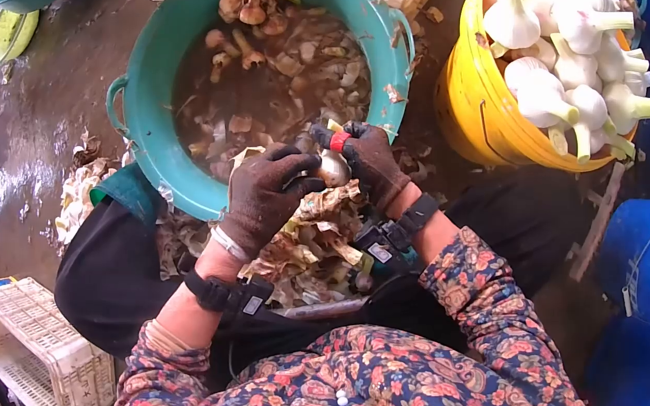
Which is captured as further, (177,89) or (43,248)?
(43,248)

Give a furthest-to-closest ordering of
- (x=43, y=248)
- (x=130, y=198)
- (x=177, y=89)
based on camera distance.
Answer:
(x=43, y=248) → (x=177, y=89) → (x=130, y=198)

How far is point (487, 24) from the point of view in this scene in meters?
0.287

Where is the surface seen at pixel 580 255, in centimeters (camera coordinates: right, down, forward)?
(55.0, 11.1, 51.3)

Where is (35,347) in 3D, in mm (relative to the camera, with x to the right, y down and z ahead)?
(-772, 404, 528)

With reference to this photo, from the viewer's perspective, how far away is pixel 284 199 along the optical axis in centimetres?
33.4

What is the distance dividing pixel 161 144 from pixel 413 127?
0.529 meters

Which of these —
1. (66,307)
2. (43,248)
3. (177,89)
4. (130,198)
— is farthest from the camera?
(43,248)

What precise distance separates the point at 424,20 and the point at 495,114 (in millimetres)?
428

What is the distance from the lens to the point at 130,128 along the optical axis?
0.540 m

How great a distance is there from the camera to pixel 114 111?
51.2 cm

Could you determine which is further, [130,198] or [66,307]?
[130,198]

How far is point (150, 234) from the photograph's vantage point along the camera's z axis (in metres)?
0.515

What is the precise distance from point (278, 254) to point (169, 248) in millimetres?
335

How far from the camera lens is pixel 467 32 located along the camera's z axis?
329mm

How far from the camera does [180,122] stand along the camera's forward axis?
0.636 metres

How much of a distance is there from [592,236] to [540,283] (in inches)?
11.94

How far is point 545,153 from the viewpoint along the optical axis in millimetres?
325

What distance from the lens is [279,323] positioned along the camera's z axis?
423 millimetres

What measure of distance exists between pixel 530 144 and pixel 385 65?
0.987ft

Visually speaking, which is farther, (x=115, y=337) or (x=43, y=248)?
(x=43, y=248)

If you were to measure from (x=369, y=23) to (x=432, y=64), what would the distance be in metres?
0.191

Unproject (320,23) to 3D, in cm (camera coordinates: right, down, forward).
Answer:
(-0.2, -38.3, 60.8)
